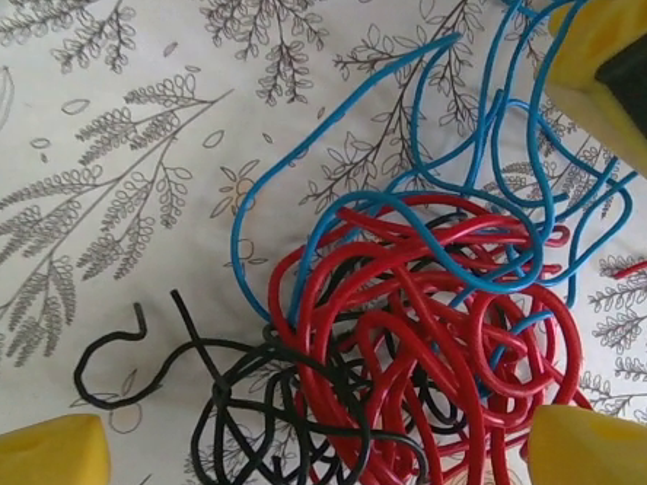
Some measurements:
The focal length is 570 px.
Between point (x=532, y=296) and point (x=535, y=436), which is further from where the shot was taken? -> Point (x=532, y=296)
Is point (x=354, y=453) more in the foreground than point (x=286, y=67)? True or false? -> True
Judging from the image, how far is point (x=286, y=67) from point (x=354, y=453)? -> 4.0 inches
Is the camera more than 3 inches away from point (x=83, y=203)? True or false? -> True
